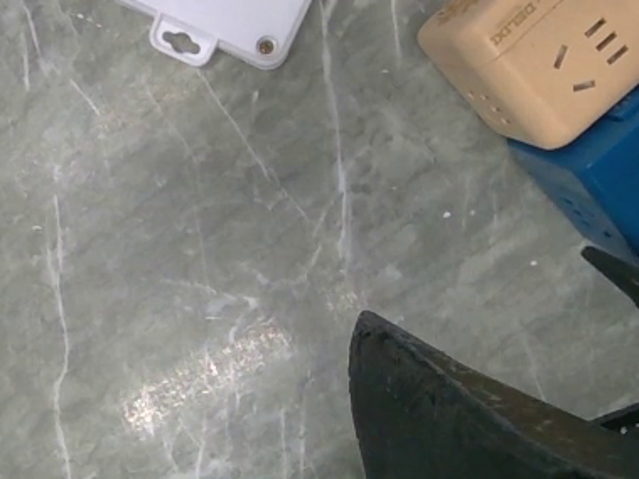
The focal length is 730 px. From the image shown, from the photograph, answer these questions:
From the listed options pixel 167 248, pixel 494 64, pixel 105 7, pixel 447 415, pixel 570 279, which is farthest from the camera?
pixel 570 279

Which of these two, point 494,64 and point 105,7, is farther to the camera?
point 105,7

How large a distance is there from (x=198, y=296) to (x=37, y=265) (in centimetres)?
7.6

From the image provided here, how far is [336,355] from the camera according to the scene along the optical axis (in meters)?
0.347

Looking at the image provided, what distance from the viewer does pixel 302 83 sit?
31.9cm

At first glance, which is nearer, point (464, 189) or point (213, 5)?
point (213, 5)

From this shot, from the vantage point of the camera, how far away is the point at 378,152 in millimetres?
330

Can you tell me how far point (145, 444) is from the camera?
346mm

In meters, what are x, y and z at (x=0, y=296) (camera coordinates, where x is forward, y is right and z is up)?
(0.322, -0.150, -0.027)

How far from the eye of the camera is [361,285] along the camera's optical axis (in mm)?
341

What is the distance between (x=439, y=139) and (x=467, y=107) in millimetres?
18

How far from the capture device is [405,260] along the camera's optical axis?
13.43 inches

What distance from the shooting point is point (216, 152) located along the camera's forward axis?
321 millimetres

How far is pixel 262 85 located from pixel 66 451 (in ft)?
0.654

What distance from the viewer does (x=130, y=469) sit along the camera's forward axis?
1.140 feet

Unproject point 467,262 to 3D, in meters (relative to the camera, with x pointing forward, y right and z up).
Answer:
(0.345, 0.063, -0.010)

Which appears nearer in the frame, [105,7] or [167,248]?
[105,7]

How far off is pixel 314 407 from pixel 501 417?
26.3 cm

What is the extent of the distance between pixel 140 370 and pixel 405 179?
14.9cm

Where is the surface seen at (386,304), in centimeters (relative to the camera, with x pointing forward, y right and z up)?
(34.4, 2.9, -2.9)

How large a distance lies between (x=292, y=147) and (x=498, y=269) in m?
0.106

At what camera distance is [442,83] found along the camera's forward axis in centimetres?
32.7

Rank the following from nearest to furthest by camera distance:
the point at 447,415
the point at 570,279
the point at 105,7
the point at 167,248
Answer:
the point at 447,415, the point at 105,7, the point at 167,248, the point at 570,279
